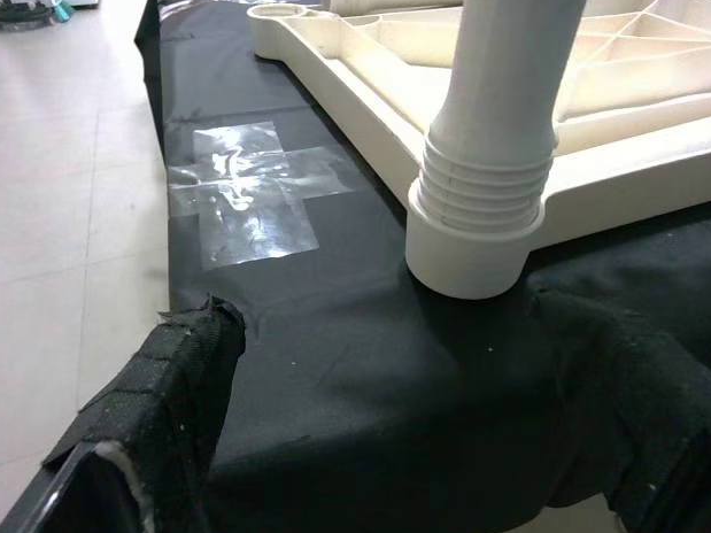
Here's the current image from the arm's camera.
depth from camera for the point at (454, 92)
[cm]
15 cm

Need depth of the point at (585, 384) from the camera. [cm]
8 cm

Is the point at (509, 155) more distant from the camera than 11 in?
no

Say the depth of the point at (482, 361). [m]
0.17 m

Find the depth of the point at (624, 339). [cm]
8 cm

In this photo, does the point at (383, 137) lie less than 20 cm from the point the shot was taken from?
no

